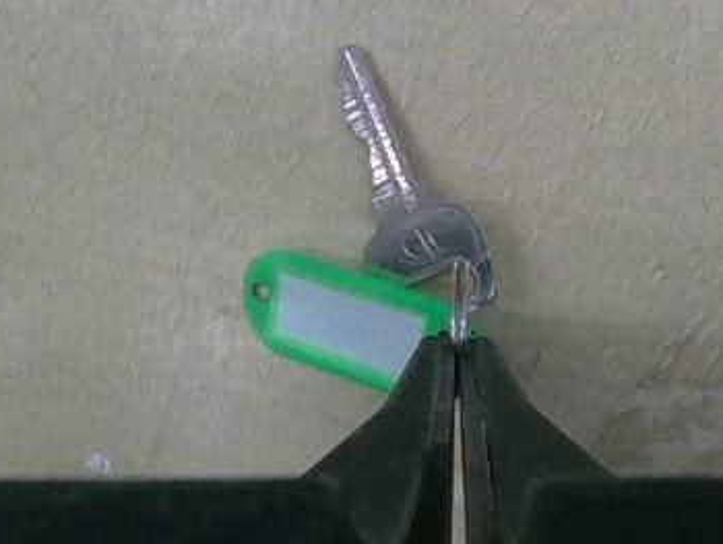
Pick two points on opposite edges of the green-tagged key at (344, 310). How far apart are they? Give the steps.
True size ≈ 2.0 cm
Endpoints: (324, 371), (357, 271)
Size in the image = √((357 − 324)² + (371 − 271)²) = 105 px
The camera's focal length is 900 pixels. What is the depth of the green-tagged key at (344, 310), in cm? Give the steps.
Depth = focal length × true size / size in the image = 900 × 2.0 / 105 = 17.1 cm
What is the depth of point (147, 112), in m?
0.169
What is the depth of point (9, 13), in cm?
16.9
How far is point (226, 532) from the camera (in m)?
0.033
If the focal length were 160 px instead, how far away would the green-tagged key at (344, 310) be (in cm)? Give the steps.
Depth = focal length × true size / size in the image = 160 × 2.0 / 105 = 3.0 cm
